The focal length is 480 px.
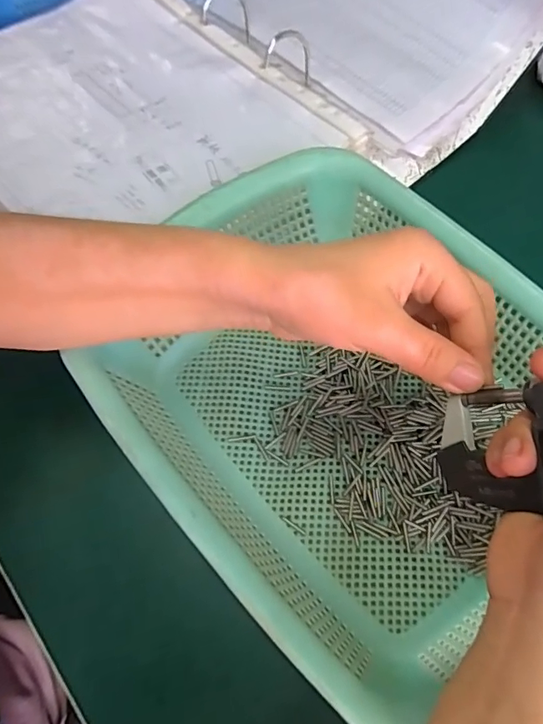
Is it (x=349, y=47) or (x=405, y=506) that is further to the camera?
(x=349, y=47)

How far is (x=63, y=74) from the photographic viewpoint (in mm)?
429

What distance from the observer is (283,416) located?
328 mm

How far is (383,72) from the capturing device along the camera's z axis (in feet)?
1.465

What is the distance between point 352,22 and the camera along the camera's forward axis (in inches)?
18.61

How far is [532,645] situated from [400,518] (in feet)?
0.464

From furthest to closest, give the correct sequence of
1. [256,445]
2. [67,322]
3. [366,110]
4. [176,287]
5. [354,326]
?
1. [366,110]
2. [256,445]
3. [67,322]
4. [176,287]
5. [354,326]

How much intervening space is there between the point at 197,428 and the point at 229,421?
2.0cm

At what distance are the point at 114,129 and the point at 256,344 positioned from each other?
0.200m

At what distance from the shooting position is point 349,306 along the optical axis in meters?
0.194

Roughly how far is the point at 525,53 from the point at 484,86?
0.042m

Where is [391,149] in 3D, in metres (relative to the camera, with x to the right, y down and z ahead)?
(0.109, -0.181, 0.412)

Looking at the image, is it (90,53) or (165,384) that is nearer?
(165,384)

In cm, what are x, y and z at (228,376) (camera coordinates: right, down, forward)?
(-2.3, 1.1, 34.7)

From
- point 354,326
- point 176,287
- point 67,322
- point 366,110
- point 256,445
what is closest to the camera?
point 354,326

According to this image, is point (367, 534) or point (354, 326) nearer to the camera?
point (354, 326)

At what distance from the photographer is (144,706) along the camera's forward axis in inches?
10.37

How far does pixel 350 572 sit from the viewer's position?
0.895ft

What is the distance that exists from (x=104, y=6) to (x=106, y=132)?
14.3cm

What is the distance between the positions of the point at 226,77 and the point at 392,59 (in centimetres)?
15.7

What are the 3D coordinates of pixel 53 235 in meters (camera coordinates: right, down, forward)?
(-0.095, -0.057, 0.252)

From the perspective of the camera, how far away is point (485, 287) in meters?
0.226

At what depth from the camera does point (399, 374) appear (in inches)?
12.74
